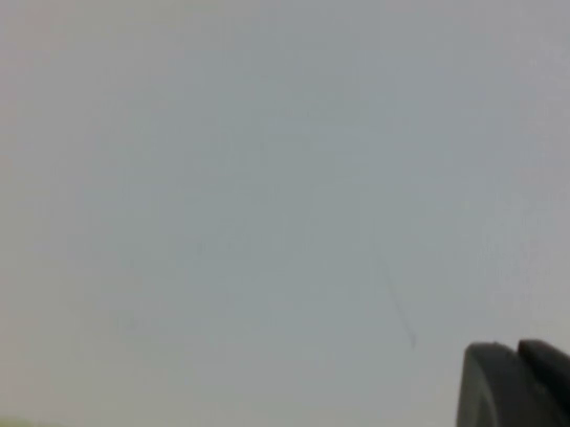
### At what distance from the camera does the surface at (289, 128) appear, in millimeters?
536 millimeters

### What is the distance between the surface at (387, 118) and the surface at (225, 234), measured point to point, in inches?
6.9 inches

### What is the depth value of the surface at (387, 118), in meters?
0.558 meters

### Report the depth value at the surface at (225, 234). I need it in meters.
0.564 meters

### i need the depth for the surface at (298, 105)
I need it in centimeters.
52.9 centimeters

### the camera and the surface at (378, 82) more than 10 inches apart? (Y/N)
Y

